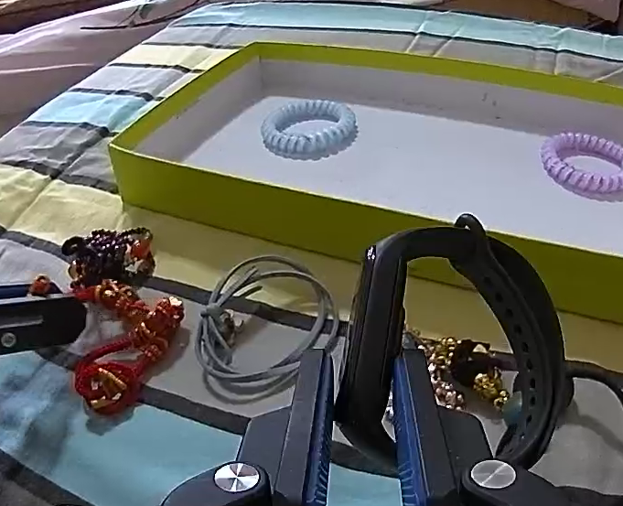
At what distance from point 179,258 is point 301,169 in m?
0.08

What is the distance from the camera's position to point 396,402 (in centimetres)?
11.0

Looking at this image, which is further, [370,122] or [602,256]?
[370,122]

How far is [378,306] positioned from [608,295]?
111 mm

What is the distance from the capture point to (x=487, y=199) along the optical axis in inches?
10.17

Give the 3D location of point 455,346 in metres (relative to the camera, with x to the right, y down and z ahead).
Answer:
(0.049, 0.032, 0.186)

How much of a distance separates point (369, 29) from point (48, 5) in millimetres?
629

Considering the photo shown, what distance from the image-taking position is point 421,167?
0.28m

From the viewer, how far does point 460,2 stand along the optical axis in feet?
3.23

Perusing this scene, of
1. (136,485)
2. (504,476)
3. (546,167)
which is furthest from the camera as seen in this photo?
(546,167)

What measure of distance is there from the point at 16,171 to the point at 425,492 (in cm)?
32.0

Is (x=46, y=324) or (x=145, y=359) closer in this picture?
(x=46, y=324)

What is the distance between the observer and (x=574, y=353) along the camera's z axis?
188 mm

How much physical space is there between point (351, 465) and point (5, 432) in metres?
0.13

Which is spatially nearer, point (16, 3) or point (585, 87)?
point (585, 87)

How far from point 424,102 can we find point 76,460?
0.897 ft

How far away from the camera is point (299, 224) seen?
23.4cm

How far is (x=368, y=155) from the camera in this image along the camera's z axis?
294mm

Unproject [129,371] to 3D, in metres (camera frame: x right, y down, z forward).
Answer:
(-0.067, 0.044, 0.196)

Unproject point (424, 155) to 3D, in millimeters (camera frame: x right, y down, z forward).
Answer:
(60, -52, 290)

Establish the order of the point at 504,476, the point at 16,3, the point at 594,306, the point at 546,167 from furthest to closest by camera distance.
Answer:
the point at 16,3
the point at 546,167
the point at 594,306
the point at 504,476

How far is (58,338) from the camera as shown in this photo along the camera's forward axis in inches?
7.45

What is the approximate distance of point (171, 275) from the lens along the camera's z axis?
0.24 m
